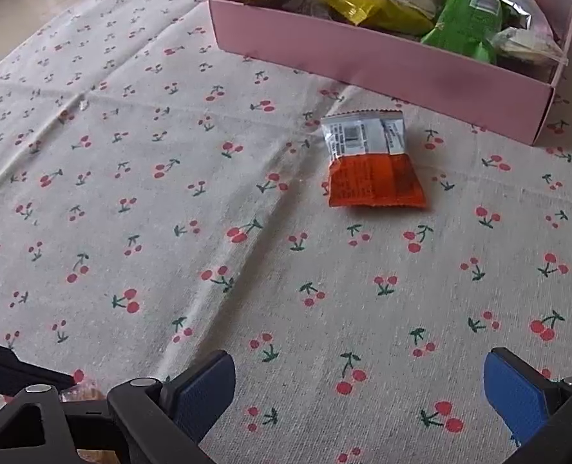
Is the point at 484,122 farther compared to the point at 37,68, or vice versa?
the point at 37,68

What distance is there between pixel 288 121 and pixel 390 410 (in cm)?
18.5

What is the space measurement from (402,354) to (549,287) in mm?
80

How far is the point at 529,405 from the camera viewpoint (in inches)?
3.60

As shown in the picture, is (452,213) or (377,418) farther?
(452,213)

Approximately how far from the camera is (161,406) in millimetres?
93

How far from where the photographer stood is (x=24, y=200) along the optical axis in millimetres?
282

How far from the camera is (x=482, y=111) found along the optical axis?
27.0cm

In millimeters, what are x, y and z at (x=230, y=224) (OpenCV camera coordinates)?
(-28, -4, 243)

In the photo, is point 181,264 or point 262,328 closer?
point 262,328

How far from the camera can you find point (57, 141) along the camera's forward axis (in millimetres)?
318

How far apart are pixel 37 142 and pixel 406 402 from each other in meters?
0.30

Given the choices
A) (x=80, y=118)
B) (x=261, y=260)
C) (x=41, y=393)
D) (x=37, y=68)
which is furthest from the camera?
(x=37, y=68)

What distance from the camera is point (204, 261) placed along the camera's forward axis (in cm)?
22.9

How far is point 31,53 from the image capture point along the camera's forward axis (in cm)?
43.2

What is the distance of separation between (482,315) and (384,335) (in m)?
0.04

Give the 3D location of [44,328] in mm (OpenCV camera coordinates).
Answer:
(-123, 47, 217)

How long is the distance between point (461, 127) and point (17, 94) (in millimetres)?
375

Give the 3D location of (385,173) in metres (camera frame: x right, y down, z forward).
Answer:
(0.051, -0.031, 0.246)

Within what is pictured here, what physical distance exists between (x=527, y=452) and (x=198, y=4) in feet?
1.55

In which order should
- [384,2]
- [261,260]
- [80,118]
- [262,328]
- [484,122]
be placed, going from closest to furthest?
[262,328] → [261,260] → [484,122] → [384,2] → [80,118]

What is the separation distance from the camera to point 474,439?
163 millimetres

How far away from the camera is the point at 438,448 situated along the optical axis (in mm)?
163
